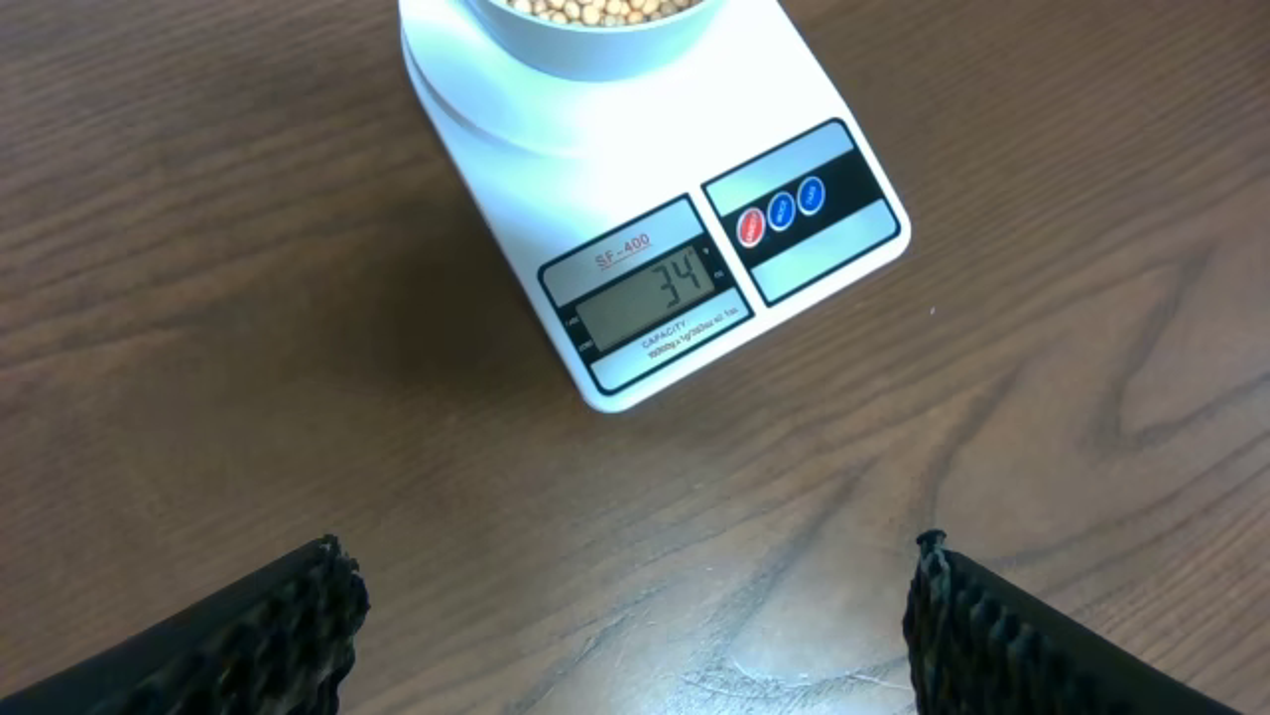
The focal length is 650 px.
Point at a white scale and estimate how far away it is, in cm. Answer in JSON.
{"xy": [681, 189], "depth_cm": 25.2}
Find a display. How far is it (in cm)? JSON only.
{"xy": [671, 285], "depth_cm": 24.9}
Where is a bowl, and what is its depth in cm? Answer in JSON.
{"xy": [584, 52], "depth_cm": 20.7}
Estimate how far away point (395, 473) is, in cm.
24.6
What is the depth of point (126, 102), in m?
0.266
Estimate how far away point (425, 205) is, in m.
0.267
